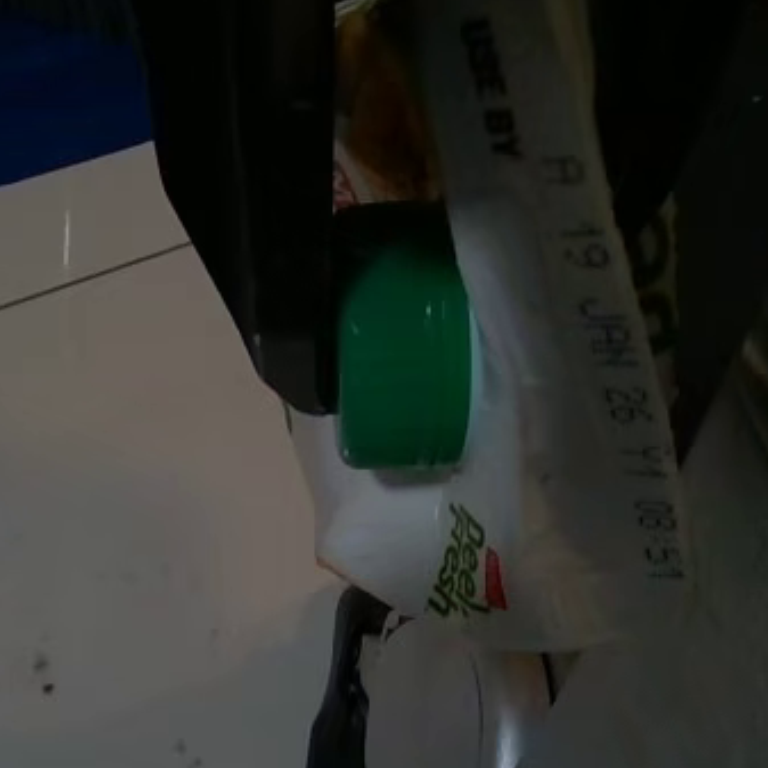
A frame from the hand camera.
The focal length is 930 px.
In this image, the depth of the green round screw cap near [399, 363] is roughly 8 centimetres.
